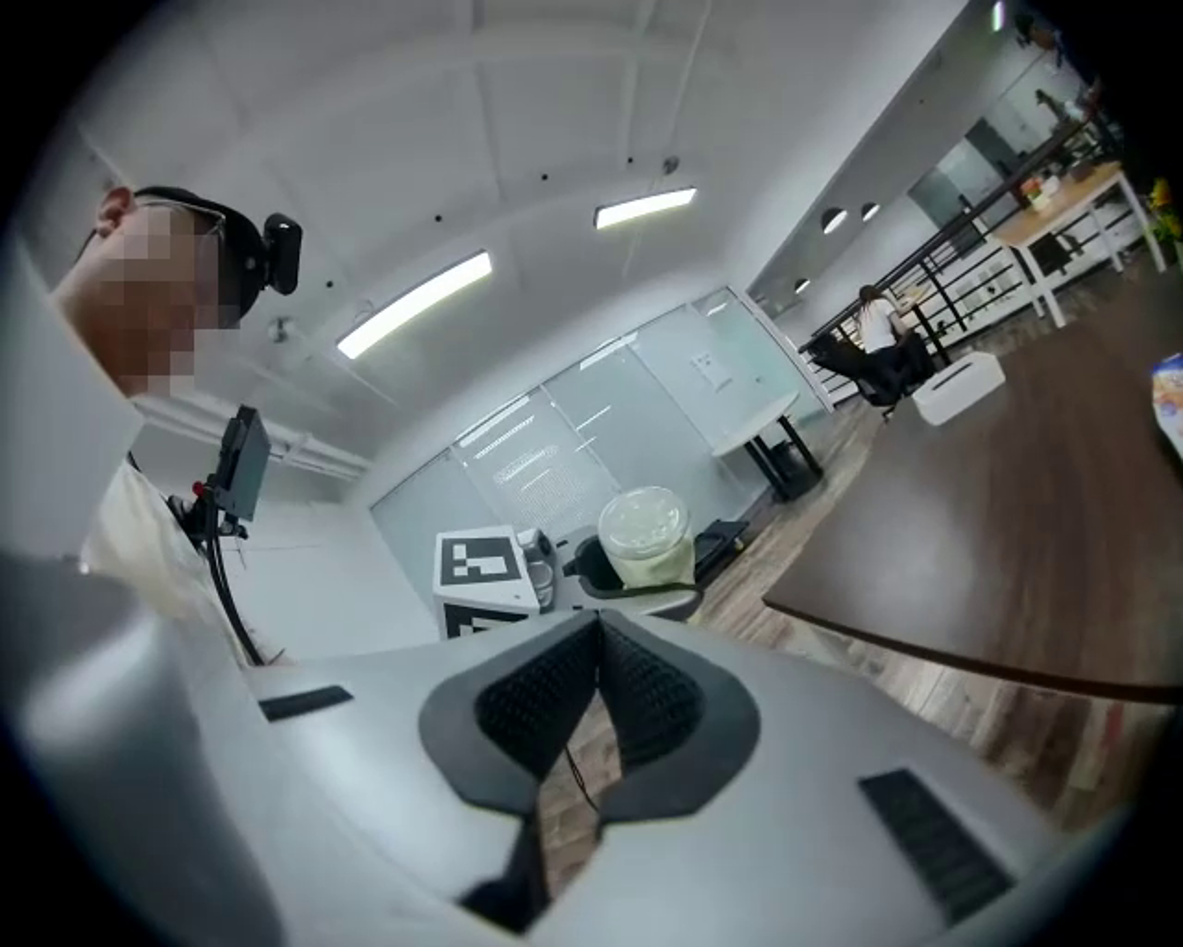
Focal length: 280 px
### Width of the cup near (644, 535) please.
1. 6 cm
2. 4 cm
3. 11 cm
1

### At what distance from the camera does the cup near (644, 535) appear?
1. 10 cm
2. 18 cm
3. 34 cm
2

